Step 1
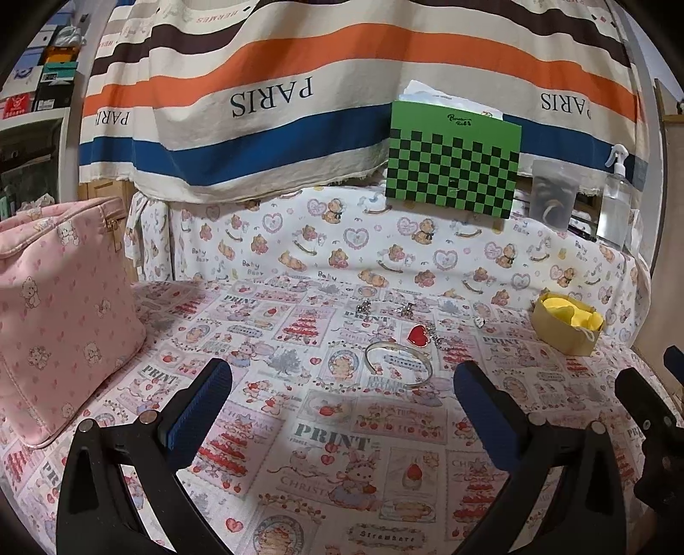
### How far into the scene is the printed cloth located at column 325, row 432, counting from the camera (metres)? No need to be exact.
0.17 m

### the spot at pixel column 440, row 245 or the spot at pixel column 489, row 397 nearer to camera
The spot at pixel column 489, row 397

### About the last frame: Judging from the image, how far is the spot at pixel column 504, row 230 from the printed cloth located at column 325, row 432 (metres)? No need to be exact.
0.34 m

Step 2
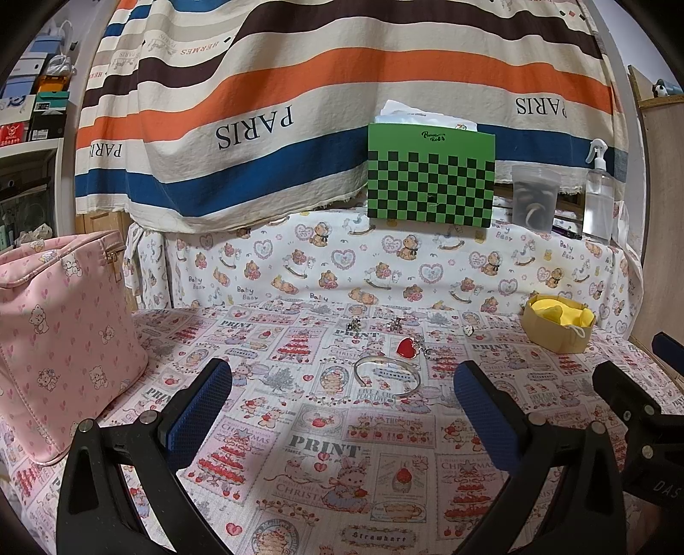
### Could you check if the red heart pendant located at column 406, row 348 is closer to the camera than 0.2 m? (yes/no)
No

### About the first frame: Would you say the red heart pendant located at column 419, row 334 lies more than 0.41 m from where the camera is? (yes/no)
No

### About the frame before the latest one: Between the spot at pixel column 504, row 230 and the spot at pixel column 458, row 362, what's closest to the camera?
The spot at pixel column 458, row 362

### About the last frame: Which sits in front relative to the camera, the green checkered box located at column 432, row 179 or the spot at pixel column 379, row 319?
The green checkered box located at column 432, row 179

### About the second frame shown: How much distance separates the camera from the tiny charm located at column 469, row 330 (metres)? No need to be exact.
0.33 m

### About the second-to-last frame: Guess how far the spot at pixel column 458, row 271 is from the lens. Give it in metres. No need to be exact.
0.35 m

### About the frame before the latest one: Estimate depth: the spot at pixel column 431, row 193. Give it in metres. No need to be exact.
0.30 m

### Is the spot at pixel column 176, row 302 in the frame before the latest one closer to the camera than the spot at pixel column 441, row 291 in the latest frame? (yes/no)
Yes

